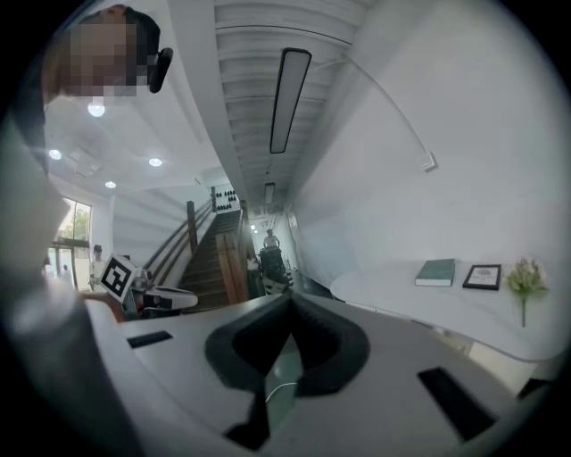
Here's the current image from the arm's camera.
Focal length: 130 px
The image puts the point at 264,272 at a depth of 3.62 m.
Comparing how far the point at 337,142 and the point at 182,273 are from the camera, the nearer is the point at 337,142.
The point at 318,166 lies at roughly 1.88 m from the camera.
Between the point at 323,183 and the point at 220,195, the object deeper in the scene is the point at 220,195.
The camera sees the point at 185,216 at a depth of 2.94 m.
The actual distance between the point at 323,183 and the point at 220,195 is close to 4.48 m.
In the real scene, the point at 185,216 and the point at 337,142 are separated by 3.69 m, point to point.
